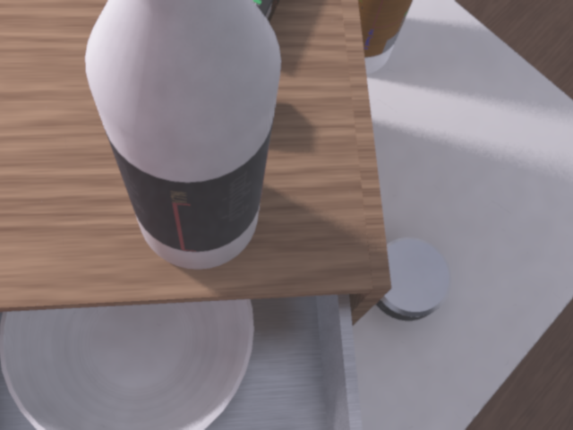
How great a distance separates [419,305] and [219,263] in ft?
1.11

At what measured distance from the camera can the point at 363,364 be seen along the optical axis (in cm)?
73.0

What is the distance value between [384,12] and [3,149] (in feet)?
1.38

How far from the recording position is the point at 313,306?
0.58 meters

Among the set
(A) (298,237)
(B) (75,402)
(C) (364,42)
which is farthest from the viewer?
(C) (364,42)

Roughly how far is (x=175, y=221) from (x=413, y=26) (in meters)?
0.61

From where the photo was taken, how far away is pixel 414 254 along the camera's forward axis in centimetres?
73.6

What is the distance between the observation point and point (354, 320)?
1.814 ft

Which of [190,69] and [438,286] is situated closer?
[190,69]

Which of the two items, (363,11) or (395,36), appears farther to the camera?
(395,36)

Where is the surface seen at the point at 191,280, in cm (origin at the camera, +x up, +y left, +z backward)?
(-4.1, 5.9, -43.8)

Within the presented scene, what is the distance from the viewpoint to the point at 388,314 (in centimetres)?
74.2

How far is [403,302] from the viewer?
719 mm

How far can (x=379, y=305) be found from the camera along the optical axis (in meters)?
0.74

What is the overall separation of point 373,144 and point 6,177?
240 mm

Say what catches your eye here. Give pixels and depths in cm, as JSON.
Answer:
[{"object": "can", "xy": [415, 279], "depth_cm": 72.8}]

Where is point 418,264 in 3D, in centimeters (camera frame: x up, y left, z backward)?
(-5.2, -13.8, -73.3)

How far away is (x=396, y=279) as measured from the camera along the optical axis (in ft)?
2.38
